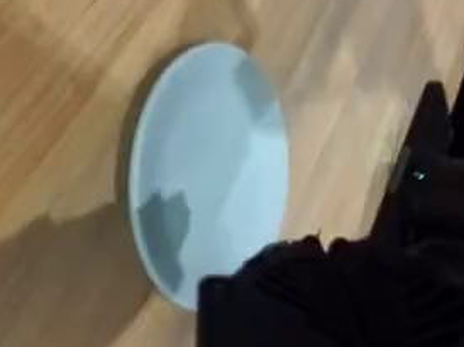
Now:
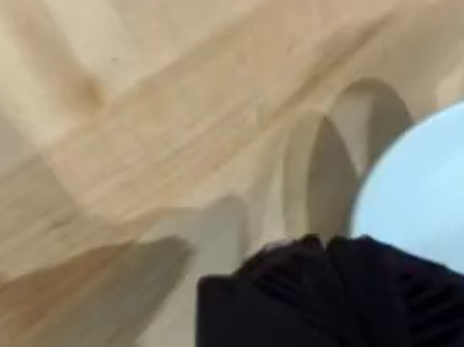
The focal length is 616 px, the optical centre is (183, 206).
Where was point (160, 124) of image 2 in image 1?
out of view
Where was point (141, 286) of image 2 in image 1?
out of view
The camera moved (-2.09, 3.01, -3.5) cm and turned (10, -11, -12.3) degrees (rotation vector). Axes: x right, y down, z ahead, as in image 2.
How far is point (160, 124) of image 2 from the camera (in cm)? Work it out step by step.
In image 1: out of view, so can't triangulate
Depth: about 21.6 cm
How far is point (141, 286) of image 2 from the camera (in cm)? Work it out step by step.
In image 1: out of view, so can't triangulate
Depth: about 22.2 cm
